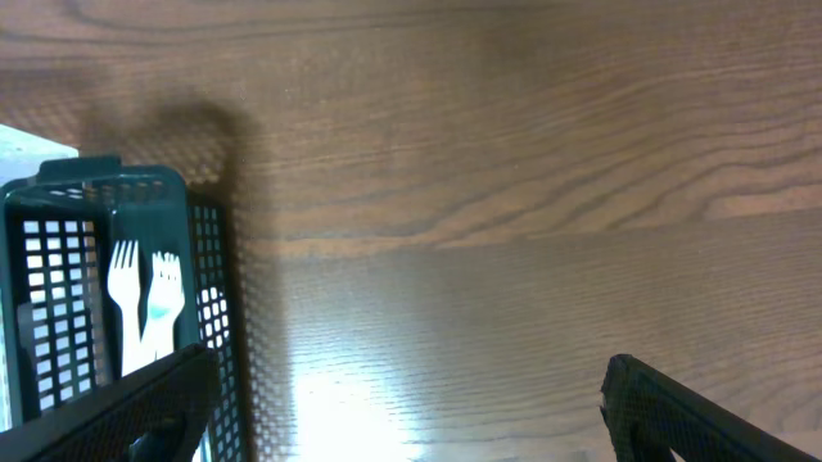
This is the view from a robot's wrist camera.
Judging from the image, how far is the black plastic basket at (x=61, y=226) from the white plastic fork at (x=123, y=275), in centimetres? 6 centimetres
